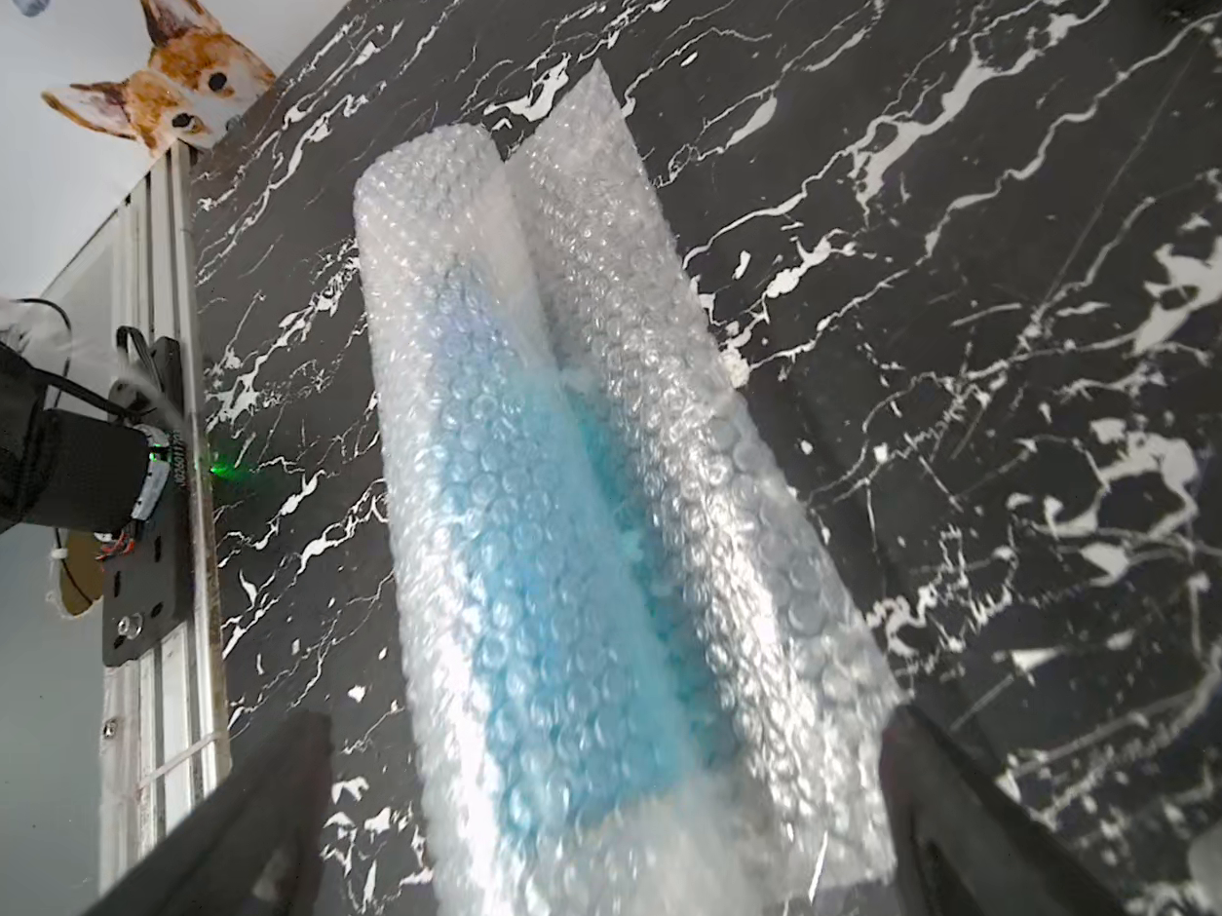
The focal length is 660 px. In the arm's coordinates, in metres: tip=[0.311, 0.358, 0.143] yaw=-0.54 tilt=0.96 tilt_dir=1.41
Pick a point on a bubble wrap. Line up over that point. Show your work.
Bubble wrap: at (648, 683)
Where the gripper would land: (801, 709)
Error right in the image ≈ -0.041 m
Error up in the image ≈ 0.007 m
Image right, in the arm's axes = (cos(yaw), sin(yaw)) = (cos(-0.54), sin(-0.54)) = (0.858, -0.514)
Image up, in the arm's axes = (-sin(yaw), cos(yaw)) = (0.514, 0.858)
Move = error right × image right + error up × image up = -0.041 × (0.858, -0.514) + 0.007 × (0.514, 0.858) = (-0.032, 0.027) m
Target = tip + move = (0.311, 0.358) + (-0.032, 0.027) = (0.279, 0.385) m
Distance to move = √((-0.032)² + 0.027²) = 0.042 m
Lined up already (within 0.02 m)? 0.042 ≥ 0.02, so no
